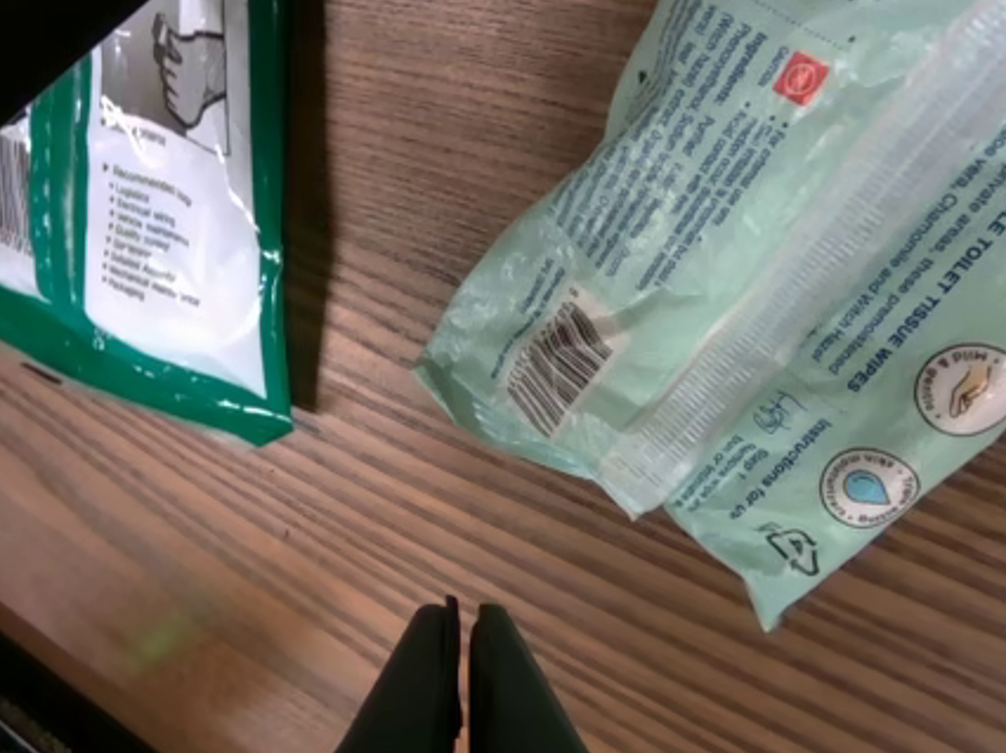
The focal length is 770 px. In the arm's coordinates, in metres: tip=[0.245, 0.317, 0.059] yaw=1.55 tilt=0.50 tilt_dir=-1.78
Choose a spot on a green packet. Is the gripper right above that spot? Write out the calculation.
Green packet: pixel (898, 187)
Going straight down, the gripper lands at: (589, 483)
Error right in the image: about 0.039 m
Error up in the image: about 0.054 m
Image right, in the arm's axes = (cos(yaw), sin(yaw)) = (cos(1.55), sin(1.55)) = (0.021, 1.000)
Image up, in the arm's axes = (-sin(yaw), cos(yaw)) = (-1.000, 0.021)
Move = error right * image right + error up * image up = 0.039 * (0.021, 1.000) + 0.054 * (-1.000, 0.021) = (-0.053, 0.040) m
New position = tip + move = (0.245, 0.317) + (-0.053, 0.040) = (0.192, 0.357) m
Length of the move = sqrt((-0.053)^2 + 0.040^2) = 0.066 m
Lined up (within 0.02 m)? 0.066 >= 0.02, so no
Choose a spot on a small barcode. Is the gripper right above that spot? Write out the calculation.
Small barcode: pixel (560, 359)
Going straight down, the gripper lands at: (589, 483)
Error right in the image: about -0.006 m
Error up in the image: about 0.022 m
Image right, in the arm's axes = (cos(yaw), sin(yaw)) = (cos(1.55), sin(1.55)) = (0.021, 1.000)
Image up, in the arm's axes = (-sin(yaw), cos(yaw)) = (-1.000, 0.021)
Move = error right * image right + error up * image up = -0.006 * (0.021, 1.000) + 0.022 * (-1.000, 0.021) = (-0.022, -0.006) m
New position = tip + move = (0.245, 0.317) + (-0.022, -0.006) = (0.223, 0.311) m
Length of the move = sqrt((-0.022)^2 + (-0.006)^2) = 0.023 m
Lined up (within 0.02 m)? 0.023 >= 0.02, so no
